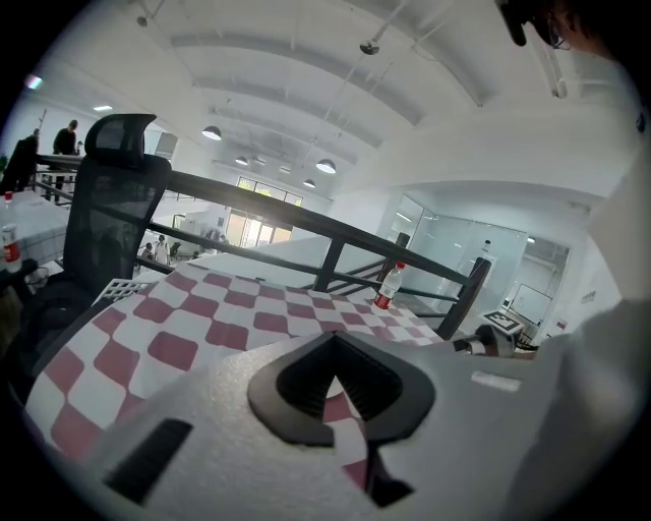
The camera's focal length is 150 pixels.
<question>How far off is point x=385, y=199 from whoever took this picture?</question>
<answer>About 12.2 feet</answer>
<question>Judge whether point x=435, y=188 lies more than 3 feet away from the camera.</question>
<answer>Yes</answer>
<question>How much depth separates point x=429, y=137 from point x=463, y=231?</question>
<answer>About 3.6 feet</answer>
